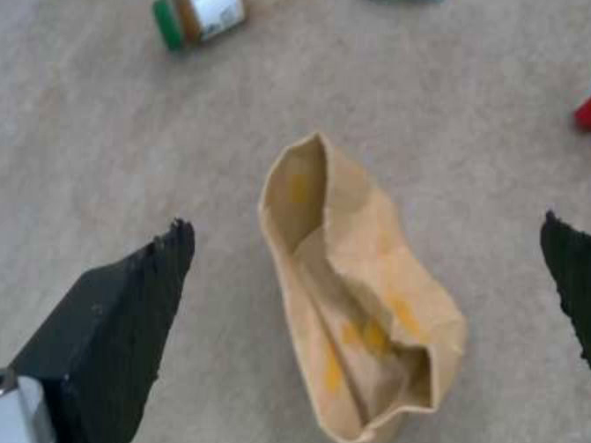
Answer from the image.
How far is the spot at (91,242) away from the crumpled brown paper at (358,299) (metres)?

About 0.258 metres apart.

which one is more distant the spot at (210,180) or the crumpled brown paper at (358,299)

The spot at (210,180) is further away.

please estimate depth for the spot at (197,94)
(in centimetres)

Roughly 46.0 centimetres from the viewpoint.

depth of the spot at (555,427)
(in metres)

I'd say 0.278 metres.

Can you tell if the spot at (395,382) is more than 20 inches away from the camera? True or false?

false

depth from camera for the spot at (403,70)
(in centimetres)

The depth is 42.2 centimetres.

